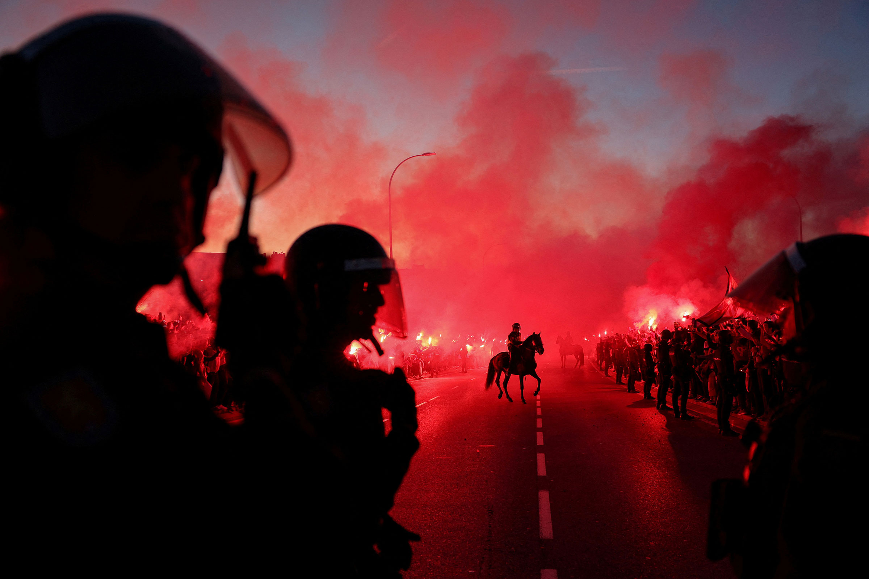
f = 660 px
the police helmet at [343, 266] span across ... 0.22 m.
depth at the police helmet at [343, 266] ... 1.52 m.
3D dist the helmet visor at [389, 292] to the police helmet at [343, 266] ... 0.23 m.
